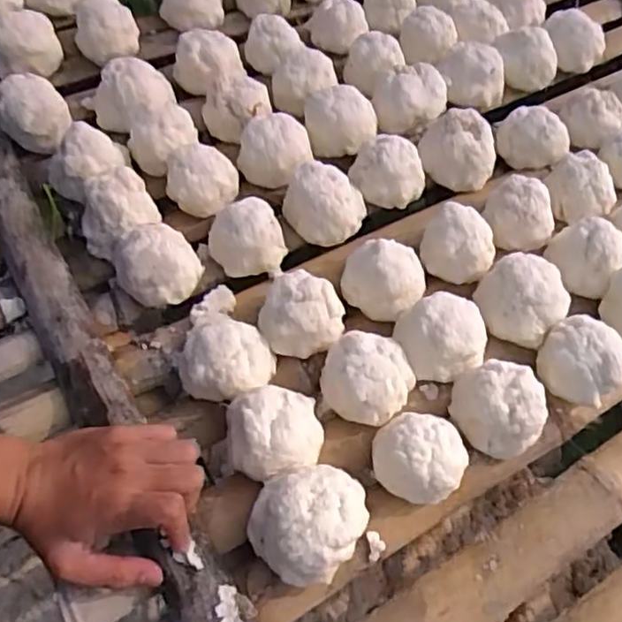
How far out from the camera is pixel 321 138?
670 mm

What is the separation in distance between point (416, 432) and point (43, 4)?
612 mm

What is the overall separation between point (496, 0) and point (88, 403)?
0.65 meters

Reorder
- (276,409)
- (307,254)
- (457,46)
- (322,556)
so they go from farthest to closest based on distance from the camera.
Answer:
(457,46) → (307,254) → (276,409) → (322,556)

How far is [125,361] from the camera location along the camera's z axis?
56.5 centimetres

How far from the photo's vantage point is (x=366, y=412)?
53.4cm

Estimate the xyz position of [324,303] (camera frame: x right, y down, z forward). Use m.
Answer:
(0.012, -0.007, 0.552)

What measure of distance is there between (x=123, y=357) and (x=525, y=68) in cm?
52.4

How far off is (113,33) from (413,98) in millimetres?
312

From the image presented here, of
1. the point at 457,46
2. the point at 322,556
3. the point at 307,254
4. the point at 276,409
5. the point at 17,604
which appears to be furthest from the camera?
the point at 17,604

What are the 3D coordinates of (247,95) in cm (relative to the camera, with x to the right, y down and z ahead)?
(-6.1, -21.3, 66.3)

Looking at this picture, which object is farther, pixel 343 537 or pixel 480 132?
pixel 480 132

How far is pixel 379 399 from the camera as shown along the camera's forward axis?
20.66 inches

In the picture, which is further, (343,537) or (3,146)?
(3,146)

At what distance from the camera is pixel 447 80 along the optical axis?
0.71 metres

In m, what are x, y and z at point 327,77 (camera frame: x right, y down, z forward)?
(0.018, -0.240, 0.684)

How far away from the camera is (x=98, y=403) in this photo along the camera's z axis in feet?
1.74

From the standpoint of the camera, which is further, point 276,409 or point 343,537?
point 276,409

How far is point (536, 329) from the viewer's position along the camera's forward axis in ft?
1.87

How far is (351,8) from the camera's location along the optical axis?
2.427ft

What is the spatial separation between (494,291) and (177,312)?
280 millimetres

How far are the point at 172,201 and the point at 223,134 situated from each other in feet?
0.30

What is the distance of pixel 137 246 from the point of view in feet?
1.84
